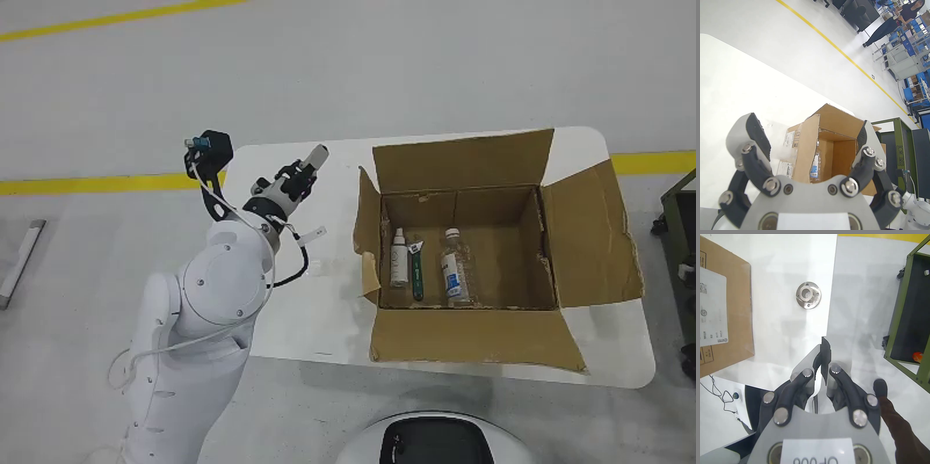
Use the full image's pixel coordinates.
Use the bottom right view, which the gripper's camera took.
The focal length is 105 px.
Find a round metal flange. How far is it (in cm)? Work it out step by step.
Pixel: (808, 295)
Edge pixels: (801, 306), (815, 284)
Apparent span = sqrt((815 - 801)^2 + (306 - 284)^2) = 26 px
True span ≈ 5.5 cm
Depth = focal length * true span / apparent span = 105 * 5.5 / 26 = 22.2 cm
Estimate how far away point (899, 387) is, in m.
0.839
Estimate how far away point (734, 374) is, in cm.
32.3
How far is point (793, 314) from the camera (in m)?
0.246
